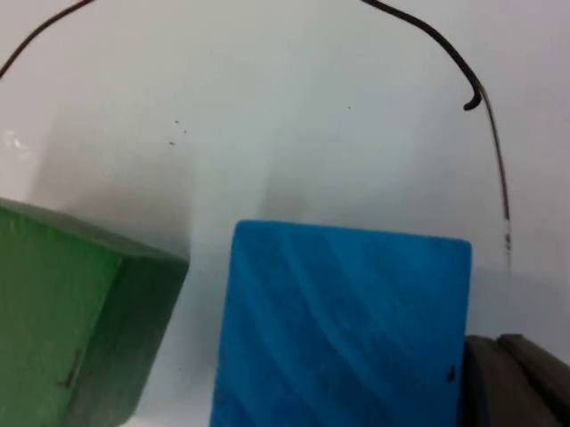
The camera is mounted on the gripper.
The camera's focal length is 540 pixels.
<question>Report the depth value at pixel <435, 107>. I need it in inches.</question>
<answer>6.6 in.</answer>
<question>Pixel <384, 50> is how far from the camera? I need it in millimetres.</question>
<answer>171 mm.</answer>
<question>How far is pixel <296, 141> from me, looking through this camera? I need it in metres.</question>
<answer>0.171 m.</answer>
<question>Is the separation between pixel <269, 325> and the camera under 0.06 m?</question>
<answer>No.</answer>
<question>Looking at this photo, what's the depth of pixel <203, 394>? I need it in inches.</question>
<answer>6.5 in.</answer>
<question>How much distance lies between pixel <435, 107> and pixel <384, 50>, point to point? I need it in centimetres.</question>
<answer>2.4 cm.</answer>
